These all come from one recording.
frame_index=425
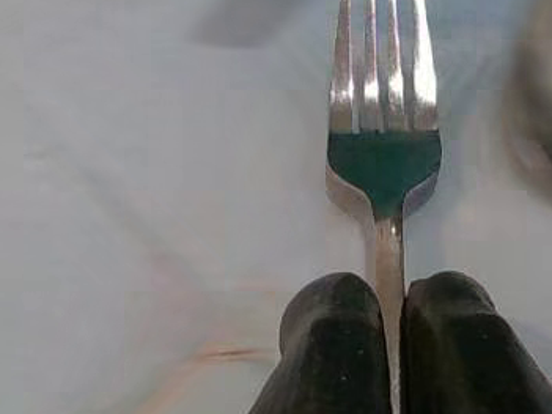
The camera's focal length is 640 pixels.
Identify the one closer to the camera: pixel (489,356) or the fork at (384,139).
pixel (489,356)
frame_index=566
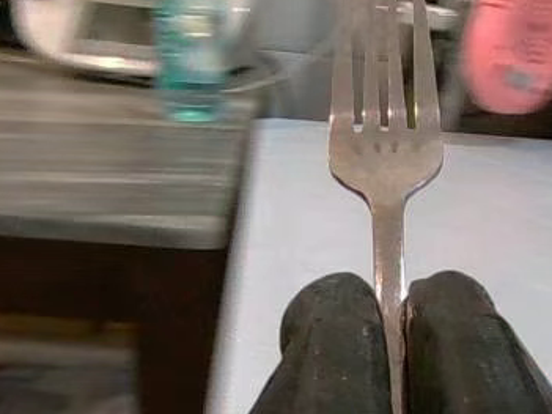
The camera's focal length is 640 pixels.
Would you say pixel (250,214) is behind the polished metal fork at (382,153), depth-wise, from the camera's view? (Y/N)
Y
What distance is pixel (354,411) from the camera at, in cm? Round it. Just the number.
6
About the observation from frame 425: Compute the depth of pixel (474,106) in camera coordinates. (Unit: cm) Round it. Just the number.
14
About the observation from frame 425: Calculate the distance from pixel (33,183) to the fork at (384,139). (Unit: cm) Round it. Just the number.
8
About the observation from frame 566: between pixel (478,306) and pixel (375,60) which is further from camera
pixel (375,60)
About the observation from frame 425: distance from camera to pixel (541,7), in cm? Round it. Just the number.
13
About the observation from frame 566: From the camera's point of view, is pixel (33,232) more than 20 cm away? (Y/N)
Y
